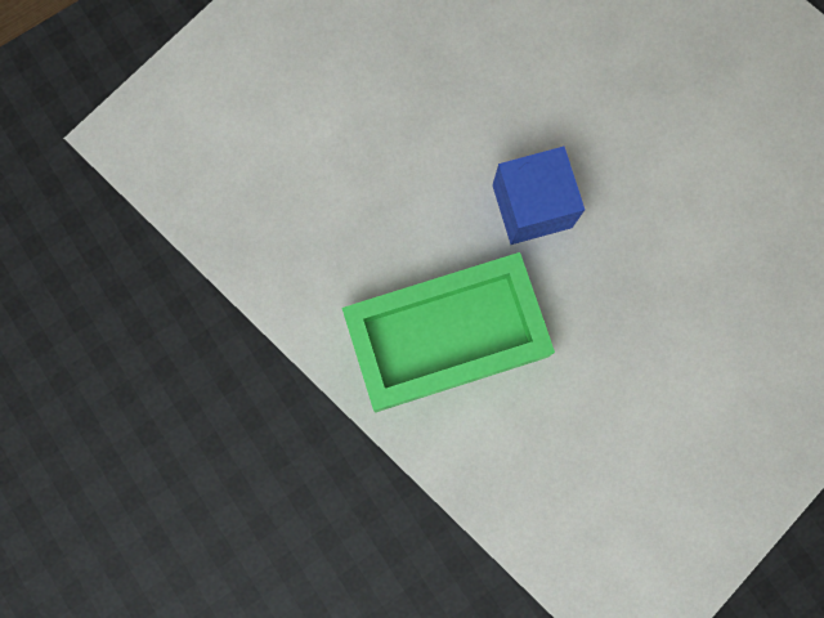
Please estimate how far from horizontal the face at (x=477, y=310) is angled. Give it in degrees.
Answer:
0
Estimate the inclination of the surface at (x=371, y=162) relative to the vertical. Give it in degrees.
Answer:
90
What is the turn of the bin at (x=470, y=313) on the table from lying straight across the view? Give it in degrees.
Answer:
18
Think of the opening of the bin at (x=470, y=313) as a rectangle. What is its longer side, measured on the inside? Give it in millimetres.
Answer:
62
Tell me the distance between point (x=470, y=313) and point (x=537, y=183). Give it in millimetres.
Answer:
59
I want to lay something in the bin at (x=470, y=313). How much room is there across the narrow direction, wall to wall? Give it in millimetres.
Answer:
29
